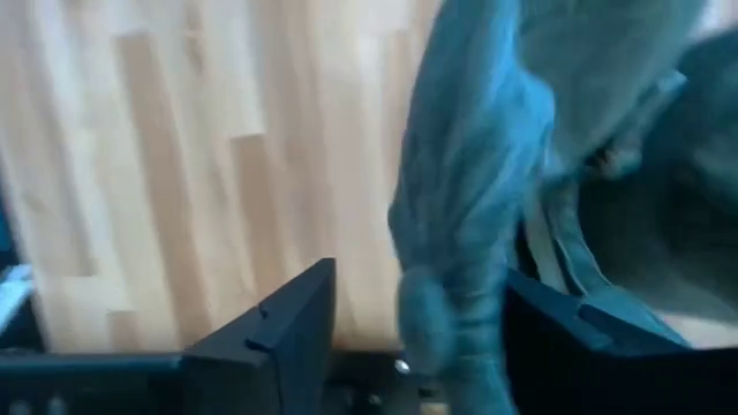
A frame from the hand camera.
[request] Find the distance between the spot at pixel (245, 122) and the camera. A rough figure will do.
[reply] 302 millimetres.
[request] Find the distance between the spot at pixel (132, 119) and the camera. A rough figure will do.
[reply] 331 millimetres.
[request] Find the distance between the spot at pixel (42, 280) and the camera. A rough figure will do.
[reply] 404 millimetres.
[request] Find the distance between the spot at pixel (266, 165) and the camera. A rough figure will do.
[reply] 303 millimetres.
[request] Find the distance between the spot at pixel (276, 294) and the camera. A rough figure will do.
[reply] 79 millimetres.
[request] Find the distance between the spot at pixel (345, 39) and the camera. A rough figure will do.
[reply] 268 millimetres.
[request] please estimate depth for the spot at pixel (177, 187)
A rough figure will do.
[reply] 332 millimetres.
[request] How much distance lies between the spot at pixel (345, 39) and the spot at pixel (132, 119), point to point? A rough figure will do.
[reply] 210 millimetres.
